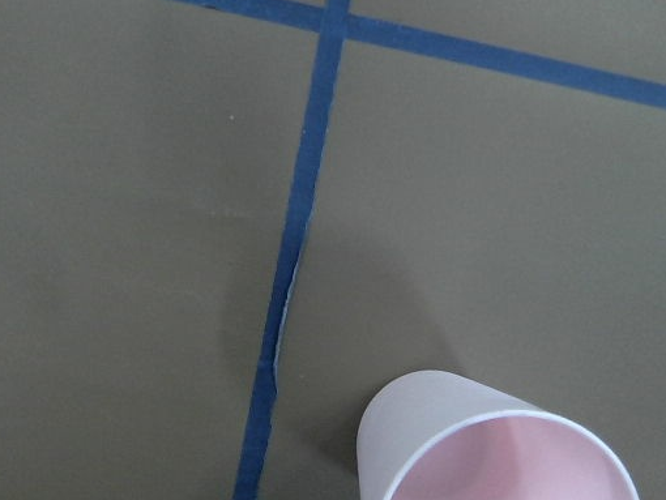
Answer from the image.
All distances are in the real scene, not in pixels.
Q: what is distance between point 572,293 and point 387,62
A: 12.0 centimeters or so.
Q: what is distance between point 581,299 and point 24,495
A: 23.2 centimeters or so.
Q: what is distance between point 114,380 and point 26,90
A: 11.4 centimeters or so.
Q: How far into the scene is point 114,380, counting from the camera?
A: It's roughly 23.2 centimeters from the lens.
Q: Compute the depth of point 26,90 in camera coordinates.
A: The camera is 22.2 centimeters from point 26,90.
